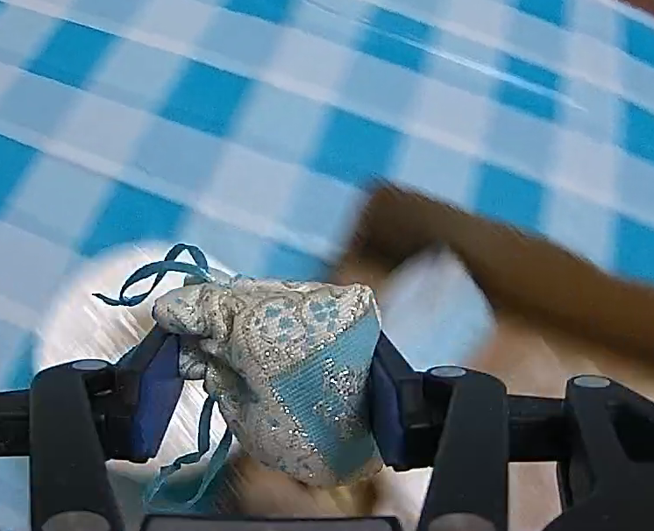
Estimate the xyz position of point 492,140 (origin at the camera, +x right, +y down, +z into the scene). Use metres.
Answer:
(0.121, -0.088, 0.458)

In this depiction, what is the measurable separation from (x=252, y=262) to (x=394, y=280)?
0.086 metres

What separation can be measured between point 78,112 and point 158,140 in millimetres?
63

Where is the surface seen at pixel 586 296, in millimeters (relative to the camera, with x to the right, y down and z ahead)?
(150, 21, 357)

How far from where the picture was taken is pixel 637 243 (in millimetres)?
440

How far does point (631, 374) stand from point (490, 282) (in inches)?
4.56

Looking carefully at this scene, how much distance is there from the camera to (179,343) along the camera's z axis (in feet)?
0.440

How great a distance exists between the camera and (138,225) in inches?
15.49

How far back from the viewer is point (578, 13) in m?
0.532

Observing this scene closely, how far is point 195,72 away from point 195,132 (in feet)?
0.175

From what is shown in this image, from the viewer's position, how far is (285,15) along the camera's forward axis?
0.481 meters

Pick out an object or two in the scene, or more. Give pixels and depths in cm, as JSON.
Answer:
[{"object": "pouch", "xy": [294, 360], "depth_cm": 12.5}]

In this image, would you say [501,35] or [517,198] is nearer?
[517,198]

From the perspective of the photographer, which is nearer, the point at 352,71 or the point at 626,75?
the point at 352,71

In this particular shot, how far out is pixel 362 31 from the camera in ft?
1.589

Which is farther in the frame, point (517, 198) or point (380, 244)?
point (517, 198)

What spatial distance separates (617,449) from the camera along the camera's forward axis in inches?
2.95

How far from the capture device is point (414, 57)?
0.479 meters
